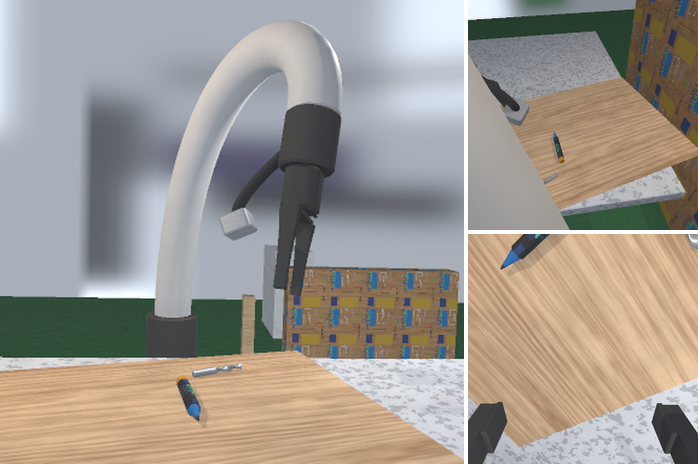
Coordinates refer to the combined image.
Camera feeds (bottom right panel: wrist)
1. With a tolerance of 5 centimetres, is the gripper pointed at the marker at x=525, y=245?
no
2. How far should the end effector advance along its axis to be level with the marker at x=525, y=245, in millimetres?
125 millimetres along the approach axis.
